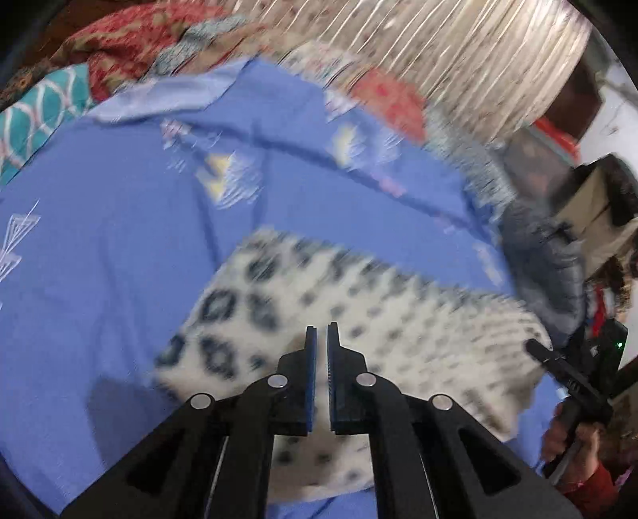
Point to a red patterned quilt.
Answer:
(132,44)

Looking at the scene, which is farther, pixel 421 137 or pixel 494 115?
pixel 494 115

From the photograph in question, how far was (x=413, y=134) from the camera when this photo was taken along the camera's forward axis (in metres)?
0.512

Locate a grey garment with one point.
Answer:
(546, 272)

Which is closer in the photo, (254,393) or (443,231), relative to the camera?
(254,393)

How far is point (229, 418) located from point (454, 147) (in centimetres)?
77.0

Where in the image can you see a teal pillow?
(40, 116)

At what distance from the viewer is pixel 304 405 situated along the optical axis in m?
0.072

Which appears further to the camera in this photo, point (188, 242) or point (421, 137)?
point (421, 137)

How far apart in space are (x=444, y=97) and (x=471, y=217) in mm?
912

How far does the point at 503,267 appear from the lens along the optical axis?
551 millimetres

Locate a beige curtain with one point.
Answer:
(459, 52)

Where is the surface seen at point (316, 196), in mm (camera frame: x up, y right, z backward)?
(111, -4, -350)

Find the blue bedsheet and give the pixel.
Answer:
(100, 280)

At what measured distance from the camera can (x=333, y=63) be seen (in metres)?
0.450

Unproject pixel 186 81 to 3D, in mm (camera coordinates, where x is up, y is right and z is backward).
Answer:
(388, -271, -333)

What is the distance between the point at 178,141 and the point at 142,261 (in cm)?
25.3

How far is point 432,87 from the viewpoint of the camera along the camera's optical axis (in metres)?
0.911

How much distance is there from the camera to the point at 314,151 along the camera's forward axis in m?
0.419

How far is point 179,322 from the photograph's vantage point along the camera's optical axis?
0.532ft

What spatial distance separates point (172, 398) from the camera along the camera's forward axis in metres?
0.126

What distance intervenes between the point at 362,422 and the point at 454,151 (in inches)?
28.57
